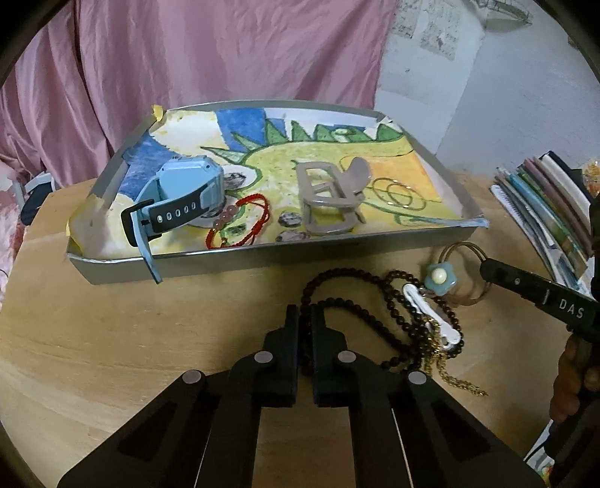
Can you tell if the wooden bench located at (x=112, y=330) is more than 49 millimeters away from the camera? yes
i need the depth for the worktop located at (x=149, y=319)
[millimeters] Its depth is about 118 millimeters.
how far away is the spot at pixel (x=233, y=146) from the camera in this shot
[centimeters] Looks like 23.8 centimeters.
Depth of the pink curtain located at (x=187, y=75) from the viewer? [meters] The depth is 0.479 meters.
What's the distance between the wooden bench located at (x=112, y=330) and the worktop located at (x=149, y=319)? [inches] Approximately 1.3 inches.
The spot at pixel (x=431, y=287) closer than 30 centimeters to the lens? yes
